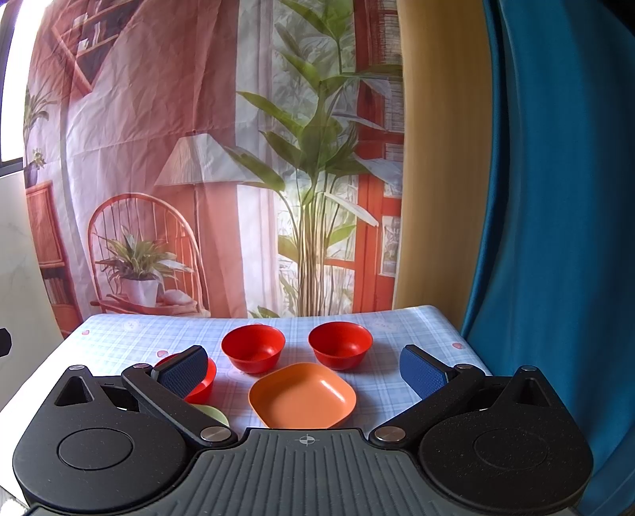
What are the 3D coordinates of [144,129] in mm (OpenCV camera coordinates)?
(-434, -394, 635)

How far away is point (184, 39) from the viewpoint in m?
0.538

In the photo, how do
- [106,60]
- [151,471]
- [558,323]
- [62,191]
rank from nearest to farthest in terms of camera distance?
[151,471] < [558,323] < [106,60] < [62,191]

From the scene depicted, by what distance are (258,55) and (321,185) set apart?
0.367 metres

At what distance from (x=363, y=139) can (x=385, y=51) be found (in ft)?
0.812

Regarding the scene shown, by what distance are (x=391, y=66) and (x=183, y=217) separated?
64.9 centimetres

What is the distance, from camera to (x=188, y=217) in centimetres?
72.0

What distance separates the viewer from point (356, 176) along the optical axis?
0.666m

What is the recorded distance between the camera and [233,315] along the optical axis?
0.830m

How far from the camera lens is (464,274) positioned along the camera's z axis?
792mm

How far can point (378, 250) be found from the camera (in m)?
0.726

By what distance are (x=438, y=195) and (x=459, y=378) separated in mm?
748

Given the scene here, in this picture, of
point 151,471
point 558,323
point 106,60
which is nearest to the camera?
point 151,471

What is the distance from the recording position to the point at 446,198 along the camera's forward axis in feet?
2.353

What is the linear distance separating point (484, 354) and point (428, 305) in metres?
0.263

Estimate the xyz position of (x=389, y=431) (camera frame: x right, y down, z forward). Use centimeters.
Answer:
(1.8, 3.4, 5.7)

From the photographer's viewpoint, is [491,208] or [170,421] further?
[491,208]

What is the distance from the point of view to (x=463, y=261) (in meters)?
0.779

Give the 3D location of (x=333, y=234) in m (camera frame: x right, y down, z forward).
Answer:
(0.064, -0.104, 0.719)

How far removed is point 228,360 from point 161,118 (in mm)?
619

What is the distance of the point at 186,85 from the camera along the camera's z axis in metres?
0.591

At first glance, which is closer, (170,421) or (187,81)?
(170,421)

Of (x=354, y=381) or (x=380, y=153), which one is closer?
(x=354, y=381)
